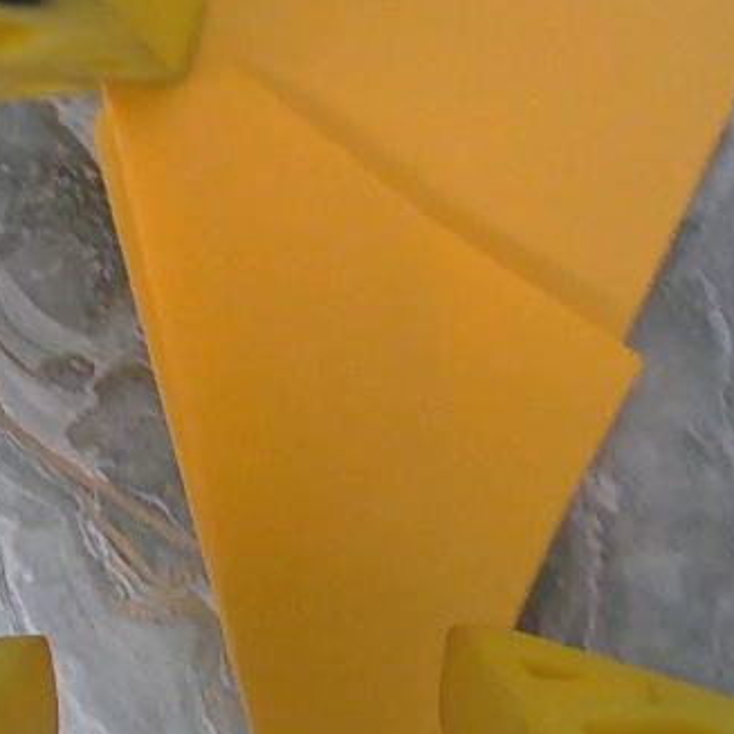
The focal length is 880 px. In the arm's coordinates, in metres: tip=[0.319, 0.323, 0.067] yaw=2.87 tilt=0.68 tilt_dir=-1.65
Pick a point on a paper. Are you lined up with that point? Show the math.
Paper: pixel (396, 476)
Going straight down, the gripper lands at: (267, 657)
Error right in the picture: about 0.016 m
Error up in the picture: about 0.020 m
Picture right, in the arm's axes = (cos(yaw), sin(yaw)) = (cos(2.87), sin(2.87)) = (-0.963, 0.268)
Picture up, in the arm's axes = (-sin(yaw), cos(yaw)) = (-0.268, -0.963)
Move = error right * picture right + error up * picture up = 0.016 * (-0.963, 0.268) + 0.020 * (-0.268, -0.963) = (-0.021, -0.015) m
Goal = tip + move = (0.319, 0.323) + (-0.021, -0.015) = (0.298, 0.308) m
Distance to move = sqrt((-0.021)^2 + (-0.015)^2) = 0.026 m
Lined up (within 0.02 m)? 0.026 >= 0.02, so no
